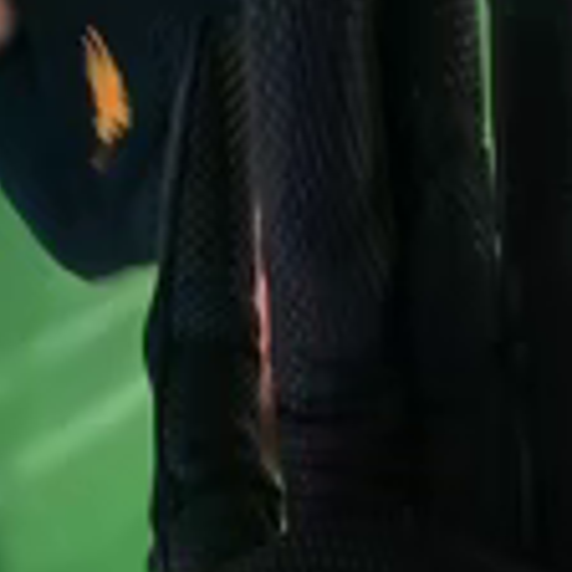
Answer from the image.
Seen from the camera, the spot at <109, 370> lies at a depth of 135.6cm.
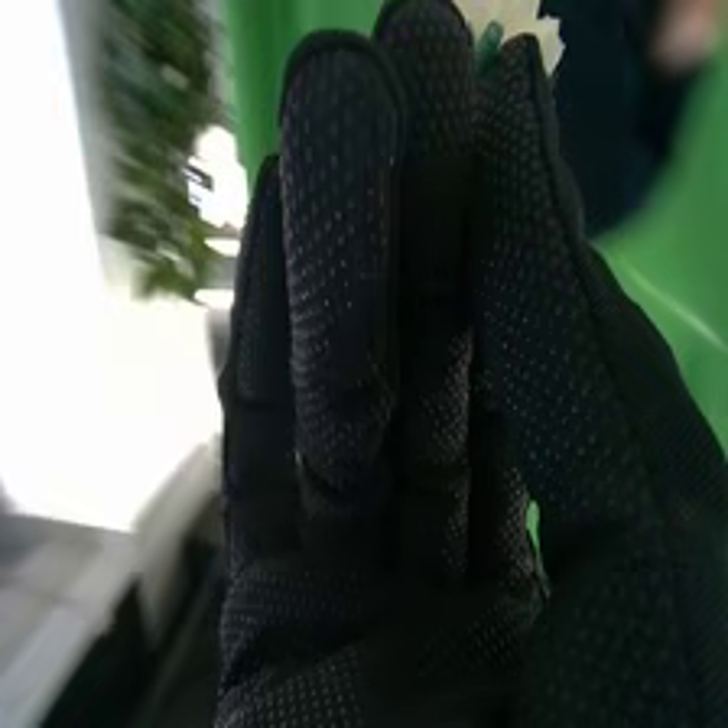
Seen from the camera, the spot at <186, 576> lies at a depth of 316.7cm.
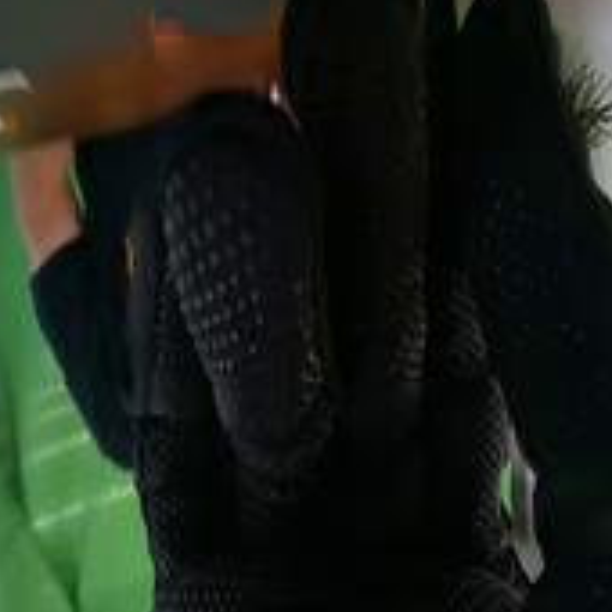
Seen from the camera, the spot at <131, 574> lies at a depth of 134.1cm.
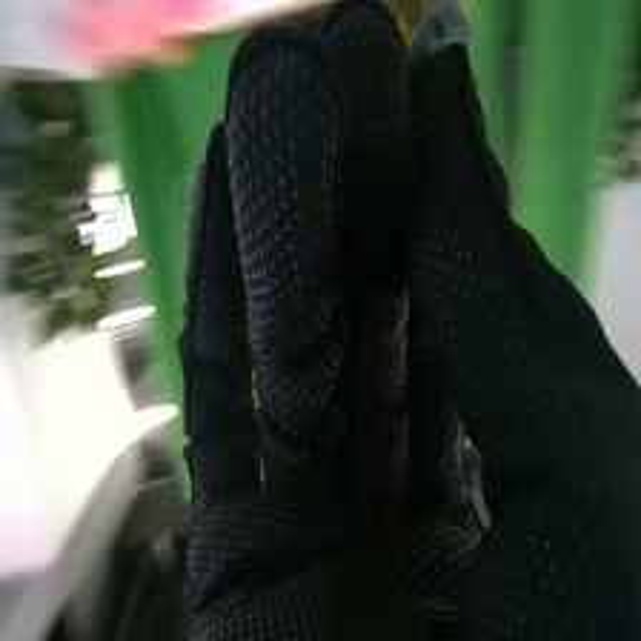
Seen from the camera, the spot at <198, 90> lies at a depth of 122.8cm.
